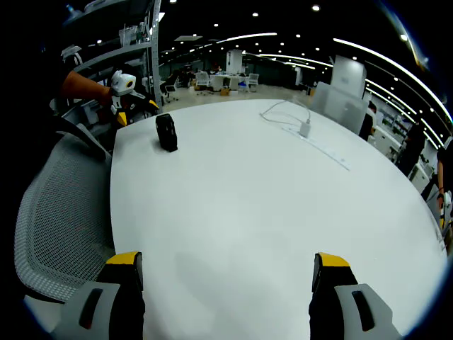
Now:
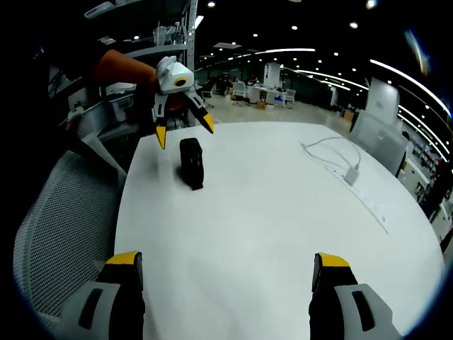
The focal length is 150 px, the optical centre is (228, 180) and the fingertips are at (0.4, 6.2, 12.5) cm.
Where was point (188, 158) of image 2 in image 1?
[164, 127]
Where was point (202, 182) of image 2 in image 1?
[176, 145]
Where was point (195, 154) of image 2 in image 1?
[169, 124]
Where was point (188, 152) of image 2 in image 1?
[163, 124]
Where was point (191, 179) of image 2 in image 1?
[168, 145]
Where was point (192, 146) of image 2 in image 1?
[166, 120]
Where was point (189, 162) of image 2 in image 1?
[165, 130]
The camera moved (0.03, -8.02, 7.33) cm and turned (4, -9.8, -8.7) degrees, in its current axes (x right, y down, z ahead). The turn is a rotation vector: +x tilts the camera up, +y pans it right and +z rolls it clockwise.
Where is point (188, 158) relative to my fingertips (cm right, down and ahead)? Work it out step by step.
In image 1: (164, 127)
Lens distortion: too large to triangulate
Depth by eye ≈ 30.5 cm
Right of the camera ≈ -8.4 cm
Down from the camera ≈ -4.7 cm
Offset = (right, down, depth) − fingertips = (-8.4, -4.7, 30.5) − (0.4, 6.2, 12.5) = (-8.8, -10.9, 18.0) cm
Between the fingers? no
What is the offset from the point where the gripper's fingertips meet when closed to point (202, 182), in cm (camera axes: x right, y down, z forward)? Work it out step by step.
In image 1: (176, 145)
Lens distortion: too large to triangulate
Depth by eye ≈ 31.2 cm
Right of the camera = (x − centre x) × depth / focal length = (202 − 228) × 31.2 / 150 = -5.4 cm
Down from the camera = (y − centre y) × depth / focal length = (182 − 180) × 31.2 / 150 = 0.4 cm
Offset = (right, down, depth) − fingertips = (-5.4, 0.4, 31.2) − (0.4, 6.2, 12.5) = (-5.8, -5.8, 18.7) cm
Between the fingers? no
